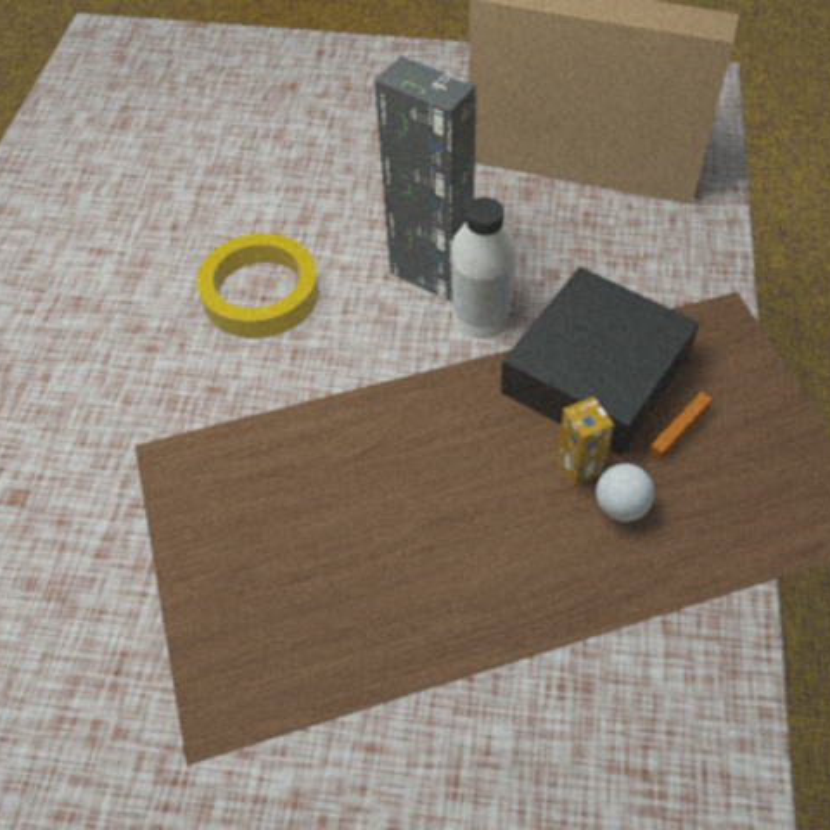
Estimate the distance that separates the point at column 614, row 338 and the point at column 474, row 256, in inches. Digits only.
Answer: 5
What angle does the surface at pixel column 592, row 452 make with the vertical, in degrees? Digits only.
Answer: 0
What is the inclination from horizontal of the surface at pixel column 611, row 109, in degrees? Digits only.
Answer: 90
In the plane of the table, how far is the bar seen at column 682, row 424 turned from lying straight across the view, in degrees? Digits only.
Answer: 47
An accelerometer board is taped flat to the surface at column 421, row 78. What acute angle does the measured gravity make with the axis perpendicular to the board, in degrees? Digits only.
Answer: 0
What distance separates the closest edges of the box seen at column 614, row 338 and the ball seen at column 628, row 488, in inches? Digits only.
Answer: 1
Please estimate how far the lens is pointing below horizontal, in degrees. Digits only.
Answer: 55
